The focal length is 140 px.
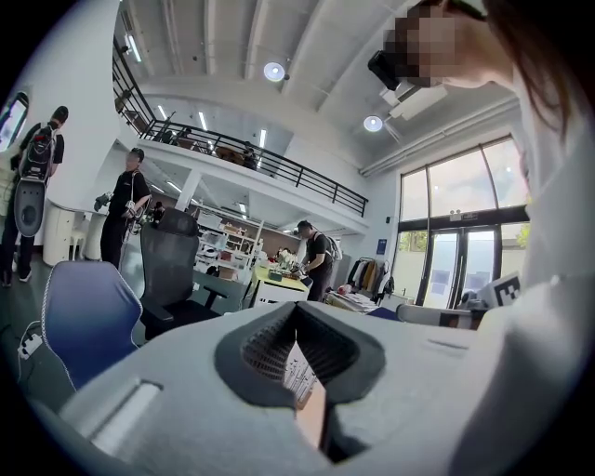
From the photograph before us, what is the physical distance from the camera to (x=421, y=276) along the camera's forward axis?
2558 millimetres

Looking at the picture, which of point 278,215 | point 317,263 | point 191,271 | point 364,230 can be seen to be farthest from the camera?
point 278,215

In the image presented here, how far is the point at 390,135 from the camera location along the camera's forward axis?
365.0 centimetres

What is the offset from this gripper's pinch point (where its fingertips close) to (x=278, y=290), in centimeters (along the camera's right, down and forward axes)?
(-13.6, 34.4, 82.1)

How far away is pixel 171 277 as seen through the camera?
80.1cm

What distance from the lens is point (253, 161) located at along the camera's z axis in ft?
12.69

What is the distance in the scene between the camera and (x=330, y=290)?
357.7 centimetres

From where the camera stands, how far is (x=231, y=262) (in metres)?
3.16

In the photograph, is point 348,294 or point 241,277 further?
point 241,277

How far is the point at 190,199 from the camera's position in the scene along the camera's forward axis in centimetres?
287.9

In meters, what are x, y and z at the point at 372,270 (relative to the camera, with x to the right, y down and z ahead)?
(1.991, 0.958, 3.360)

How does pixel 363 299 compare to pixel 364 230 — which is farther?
pixel 364 230

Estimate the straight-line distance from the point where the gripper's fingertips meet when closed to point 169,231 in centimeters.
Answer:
113.7

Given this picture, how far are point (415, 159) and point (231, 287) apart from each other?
622.0 centimetres

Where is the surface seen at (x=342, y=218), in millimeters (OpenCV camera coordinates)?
(1413, -491, 4175)

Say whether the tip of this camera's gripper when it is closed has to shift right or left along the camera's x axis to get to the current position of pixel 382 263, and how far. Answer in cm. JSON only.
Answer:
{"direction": "right", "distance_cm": 221.2}

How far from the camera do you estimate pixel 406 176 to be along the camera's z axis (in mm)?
3707

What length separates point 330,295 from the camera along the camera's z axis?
10.686 ft

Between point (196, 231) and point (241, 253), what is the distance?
240.3cm

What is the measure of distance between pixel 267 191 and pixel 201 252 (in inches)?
91.60

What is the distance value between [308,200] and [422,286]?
360.8cm

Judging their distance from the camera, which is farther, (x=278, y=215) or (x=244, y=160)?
(x=278, y=215)

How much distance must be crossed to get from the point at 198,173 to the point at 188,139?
1509 mm

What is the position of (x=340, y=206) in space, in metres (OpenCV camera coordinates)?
(1.459, -0.899, 4.474)

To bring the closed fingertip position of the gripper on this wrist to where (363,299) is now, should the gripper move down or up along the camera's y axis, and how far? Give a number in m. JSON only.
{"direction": "down", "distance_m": 1.439}

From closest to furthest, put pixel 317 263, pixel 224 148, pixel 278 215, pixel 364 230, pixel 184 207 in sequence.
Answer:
pixel 317 263
pixel 184 207
pixel 224 148
pixel 364 230
pixel 278 215

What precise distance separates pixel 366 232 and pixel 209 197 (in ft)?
20.93
